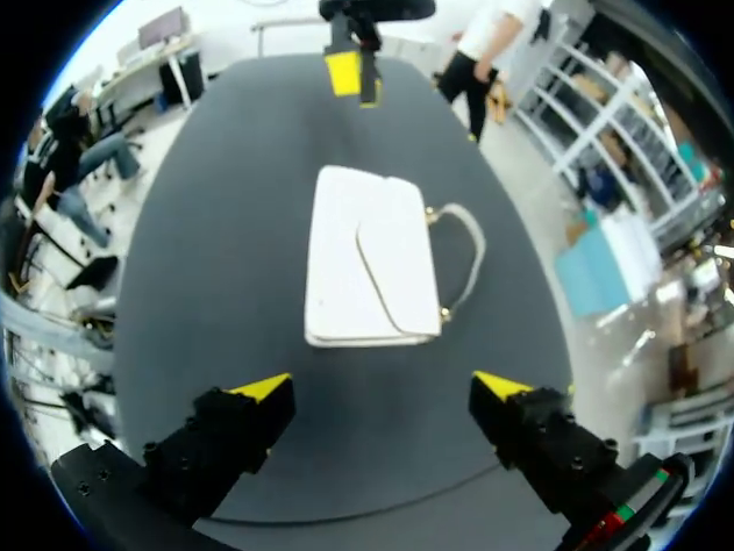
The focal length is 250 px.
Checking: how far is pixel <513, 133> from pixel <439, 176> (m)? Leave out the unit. 2.917
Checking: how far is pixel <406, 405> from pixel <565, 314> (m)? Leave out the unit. 1.818
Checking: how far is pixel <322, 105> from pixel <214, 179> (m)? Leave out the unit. 0.289
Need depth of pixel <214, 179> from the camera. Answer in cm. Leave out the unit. 32.0
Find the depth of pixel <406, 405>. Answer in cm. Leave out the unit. 24.4
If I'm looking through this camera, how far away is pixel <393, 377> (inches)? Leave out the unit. 10.0
